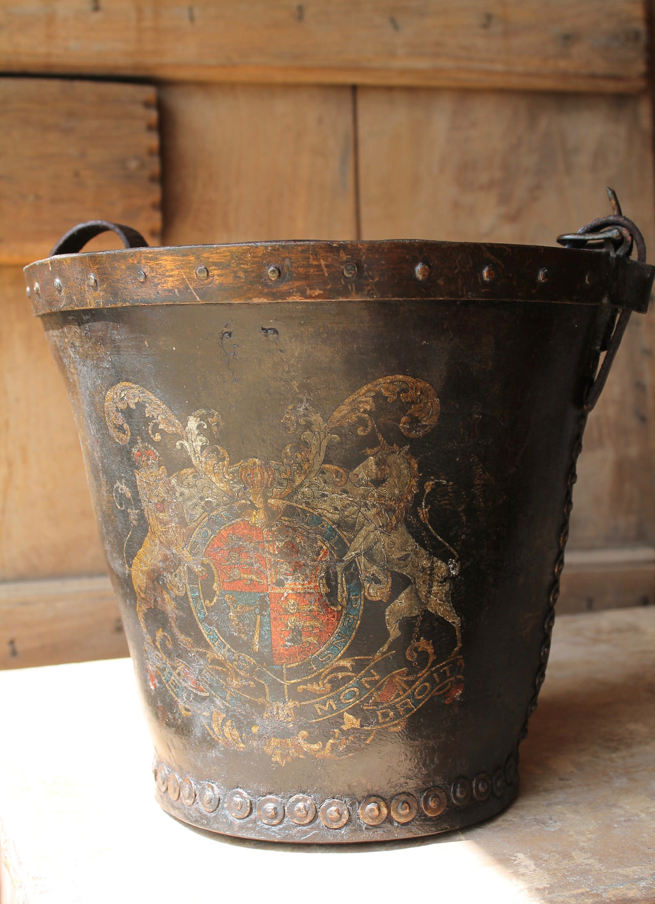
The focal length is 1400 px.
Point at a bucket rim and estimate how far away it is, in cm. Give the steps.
Location: (336, 275)
Opposite edges: (29, 275), (652, 270)
Apparent span = √((652 − 29)² + (275 − 270)²) = 623 px
True span ≈ 27.2 cm
Distance = focal length × true span / apparent span = 1400 × 27.2 / 623 = 61.1 cm
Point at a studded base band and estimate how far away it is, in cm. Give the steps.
Location: (335, 811)
Opposite edges: (164, 808), (512, 797)
Apparent span = √((512 − 164)² + (808 − 797)²) = 348 px
True span ≈ 16.4 cm
Distance = focal length × true span / apparent span = 1400 × 16.4 / 348 = 66.0 cm
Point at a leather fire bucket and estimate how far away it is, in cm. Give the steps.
Location: (337, 508)
Opposite edges: (323, 838), (346, 241)
Apparent span = √((346 − 323)² + (838 − 241)²) = 597 px
True span ≈ 27.2 cm
Distance = focal length × true span / apparent span = 1400 × 27.2 / 597 = 63.8 cm
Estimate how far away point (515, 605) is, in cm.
67.2
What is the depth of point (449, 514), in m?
0.64
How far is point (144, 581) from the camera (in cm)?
66.3
